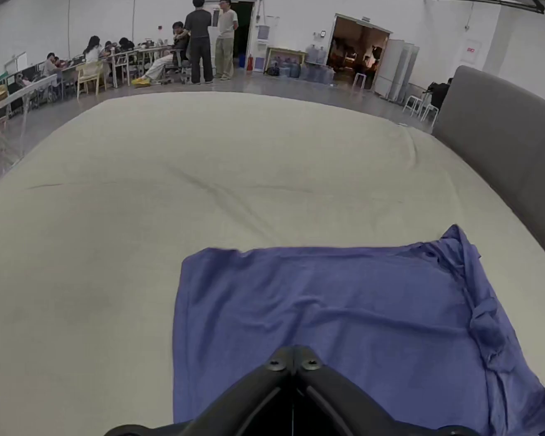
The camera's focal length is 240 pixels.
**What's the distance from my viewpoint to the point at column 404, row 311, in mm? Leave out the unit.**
278

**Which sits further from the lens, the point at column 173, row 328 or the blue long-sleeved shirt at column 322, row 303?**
blue long-sleeved shirt at column 322, row 303

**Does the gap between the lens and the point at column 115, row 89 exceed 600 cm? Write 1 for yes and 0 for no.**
0

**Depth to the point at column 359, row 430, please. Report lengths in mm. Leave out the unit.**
65

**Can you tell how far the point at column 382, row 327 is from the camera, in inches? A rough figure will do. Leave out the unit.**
10

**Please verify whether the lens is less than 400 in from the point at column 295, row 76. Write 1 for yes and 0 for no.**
1

